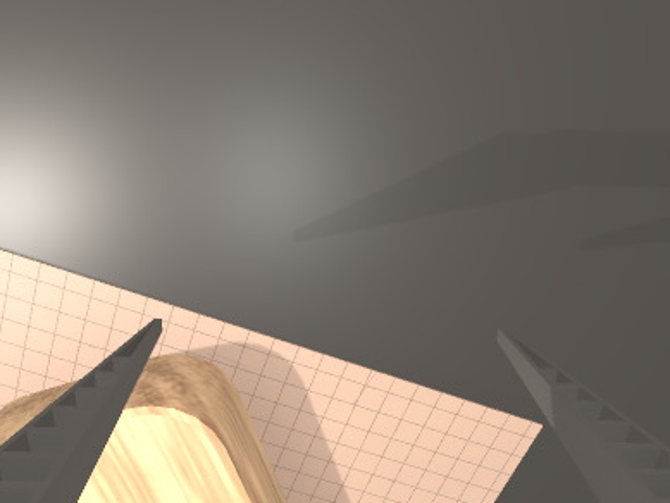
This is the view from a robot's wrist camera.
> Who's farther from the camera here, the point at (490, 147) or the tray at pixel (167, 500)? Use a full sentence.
Between the point at (490, 147) and the tray at pixel (167, 500), the object deeper in the scene is the tray at pixel (167, 500).
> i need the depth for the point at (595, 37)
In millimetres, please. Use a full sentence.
From where the picture was taken, the point at (595, 37) is about 195 millimetres away.
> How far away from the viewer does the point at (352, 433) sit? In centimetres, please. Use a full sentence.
Seen from the camera, the point at (352, 433) lies at a depth of 24.5 centimetres.
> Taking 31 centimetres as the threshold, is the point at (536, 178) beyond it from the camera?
No
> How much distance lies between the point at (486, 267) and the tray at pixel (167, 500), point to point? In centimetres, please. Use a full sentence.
The point at (486, 267) and the tray at pixel (167, 500) sit about 19.0 centimetres from each other.
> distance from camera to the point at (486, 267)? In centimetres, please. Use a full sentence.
The depth of the point at (486, 267) is 22.2 centimetres.
